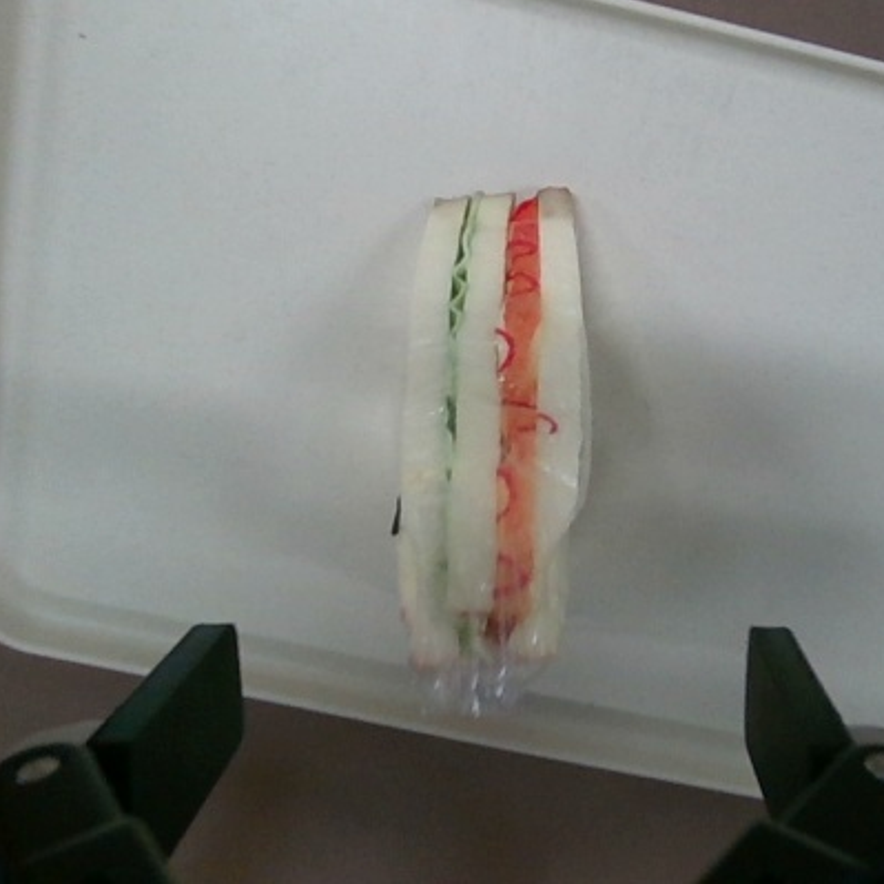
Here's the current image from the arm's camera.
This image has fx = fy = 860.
To center the cream tray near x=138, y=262 on the tool axis, the gripper moves 0.13 metres left and 0.06 metres up.
The depth of the cream tray is 0.29 metres.
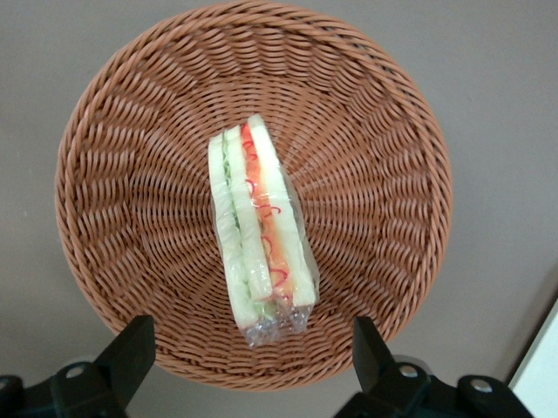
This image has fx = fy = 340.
To center the round reddish-brown wicker basket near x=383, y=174 on the tool axis, the gripper moves 0.10 metres right and 0.06 metres up.
The depth of the round reddish-brown wicker basket is 0.28 metres.
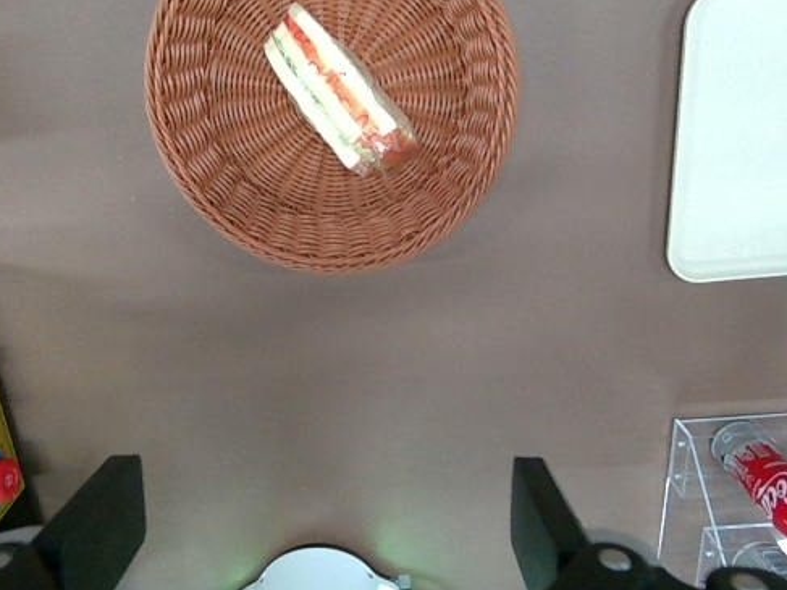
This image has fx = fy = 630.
To center the basket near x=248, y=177 on the tool axis, the gripper moves 0.10 metres left and 0.06 metres up.
The depth of the sandwich is 0.45 metres.
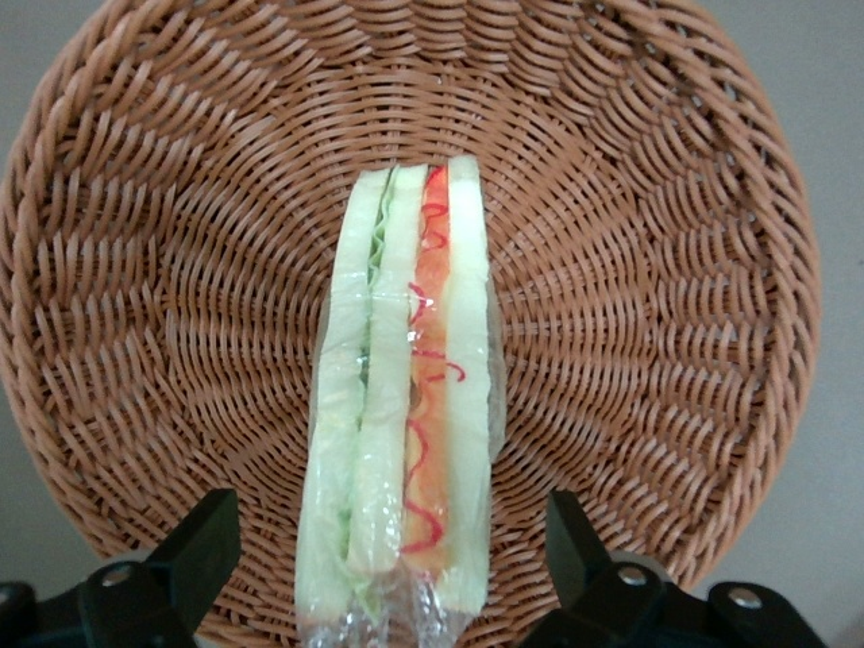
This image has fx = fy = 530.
To center the sandwich near x=404, y=404 on the tool axis, the gripper moves 0.00 metres right and 0.04 metres up.
The depth of the basket near x=650, y=269 is 0.22 metres.
